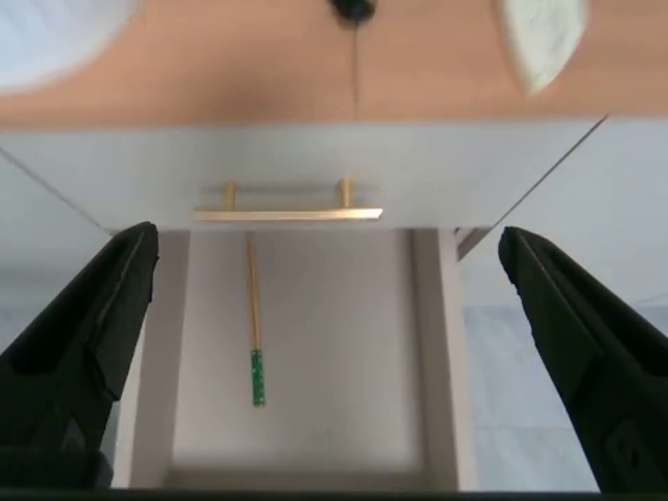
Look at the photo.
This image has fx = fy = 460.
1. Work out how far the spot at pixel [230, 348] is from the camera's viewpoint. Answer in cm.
59
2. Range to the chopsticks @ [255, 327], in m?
0.60
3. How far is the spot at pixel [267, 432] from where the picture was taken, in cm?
58
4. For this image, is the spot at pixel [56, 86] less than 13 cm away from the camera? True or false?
false
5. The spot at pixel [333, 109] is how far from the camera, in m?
0.23
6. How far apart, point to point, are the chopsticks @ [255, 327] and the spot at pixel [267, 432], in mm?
133
